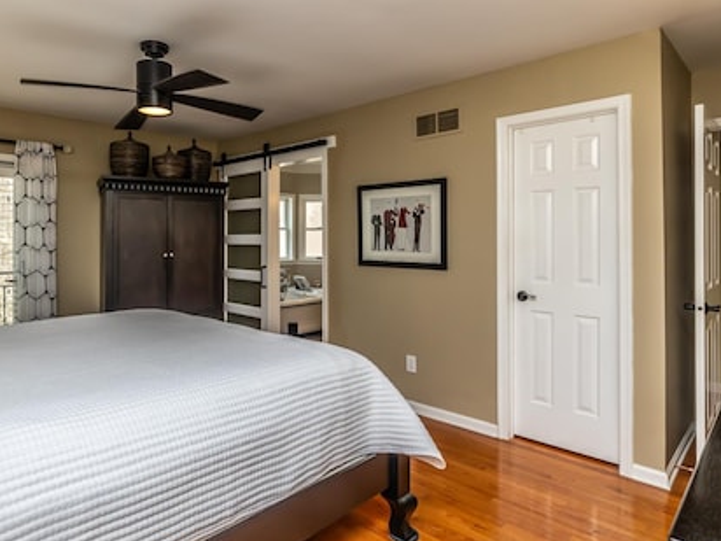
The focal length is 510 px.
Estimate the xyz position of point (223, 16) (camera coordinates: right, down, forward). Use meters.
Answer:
(-0.67, -1.22, 2.34)

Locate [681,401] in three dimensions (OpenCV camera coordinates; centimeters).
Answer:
(188, 78, 335)

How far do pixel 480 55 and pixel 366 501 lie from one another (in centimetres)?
251

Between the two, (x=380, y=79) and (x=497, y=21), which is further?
(x=380, y=79)

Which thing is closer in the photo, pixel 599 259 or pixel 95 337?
pixel 95 337

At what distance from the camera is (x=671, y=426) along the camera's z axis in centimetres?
305

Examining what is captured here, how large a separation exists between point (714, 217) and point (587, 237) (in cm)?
88

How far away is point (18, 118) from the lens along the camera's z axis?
3.71m

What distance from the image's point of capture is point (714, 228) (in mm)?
3379

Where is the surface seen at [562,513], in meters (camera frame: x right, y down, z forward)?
(0.92, 1.13, 2.56)

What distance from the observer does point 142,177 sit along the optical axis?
415 centimetres

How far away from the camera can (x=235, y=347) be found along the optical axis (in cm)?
218

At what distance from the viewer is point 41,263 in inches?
145

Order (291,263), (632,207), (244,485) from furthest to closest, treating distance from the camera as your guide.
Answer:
(291,263)
(632,207)
(244,485)

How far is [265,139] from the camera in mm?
4827

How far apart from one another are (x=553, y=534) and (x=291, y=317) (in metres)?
3.86

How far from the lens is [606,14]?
2.61 m

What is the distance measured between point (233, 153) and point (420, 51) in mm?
2717

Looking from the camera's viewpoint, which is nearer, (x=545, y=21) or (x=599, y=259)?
(x=545, y=21)

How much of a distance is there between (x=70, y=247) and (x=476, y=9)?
3568 mm

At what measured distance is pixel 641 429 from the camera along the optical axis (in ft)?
9.79

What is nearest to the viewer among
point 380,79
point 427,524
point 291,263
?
point 427,524

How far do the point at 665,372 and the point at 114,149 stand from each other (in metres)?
4.15
